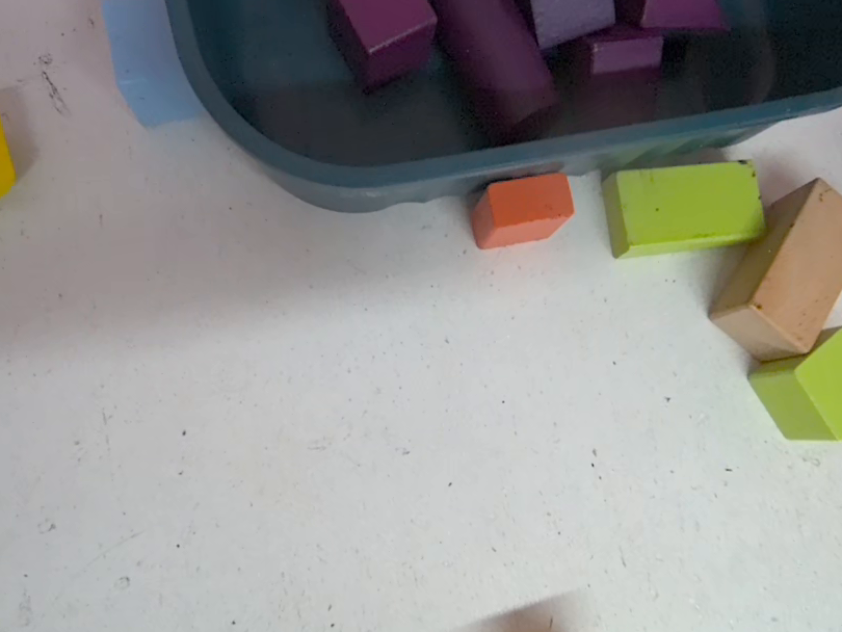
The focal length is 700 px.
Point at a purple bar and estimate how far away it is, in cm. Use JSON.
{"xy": [488, 40], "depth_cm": 24.6}
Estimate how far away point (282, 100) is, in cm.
25.3
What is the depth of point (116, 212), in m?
0.24
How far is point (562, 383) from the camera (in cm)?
26.0
